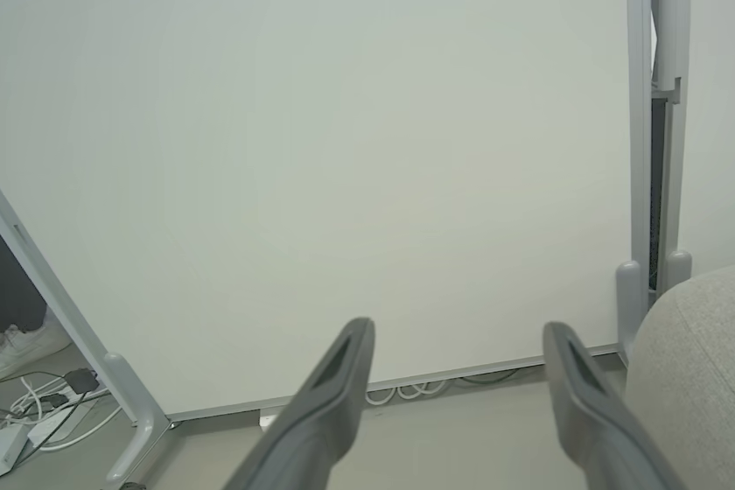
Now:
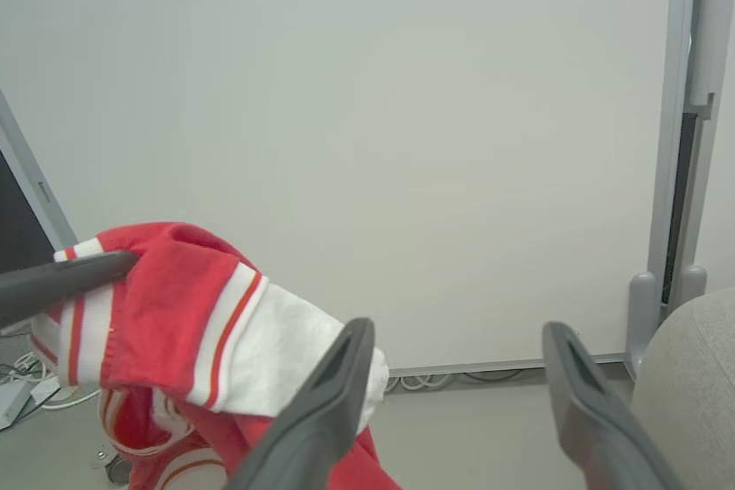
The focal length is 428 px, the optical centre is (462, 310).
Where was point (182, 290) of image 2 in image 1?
moved
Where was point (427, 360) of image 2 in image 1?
[421, 367]
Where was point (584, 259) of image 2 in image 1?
[568, 253]
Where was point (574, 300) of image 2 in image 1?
[561, 295]
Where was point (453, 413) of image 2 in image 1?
[452, 419]
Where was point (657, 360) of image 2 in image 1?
[645, 350]
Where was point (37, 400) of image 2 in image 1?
[34, 442]
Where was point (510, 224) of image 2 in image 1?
[490, 225]
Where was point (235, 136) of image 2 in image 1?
[206, 162]
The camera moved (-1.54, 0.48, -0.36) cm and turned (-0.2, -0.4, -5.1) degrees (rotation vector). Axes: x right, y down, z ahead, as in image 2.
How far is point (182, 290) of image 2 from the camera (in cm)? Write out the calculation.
Same point in image 1: it moved, so can't triangulate
Depth by eye: about 17.8 cm
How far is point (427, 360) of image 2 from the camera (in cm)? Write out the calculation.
Same point in image 1: (421, 367)
Lens distortion: small
Without the rotation = (421, 367) rotated by (0.2, 0.4, 5.1) degrees = (419, 362)
Shift in x = 419 - 427 = -8 px, too small to triangulate
Depth by eye: about 81.1 cm
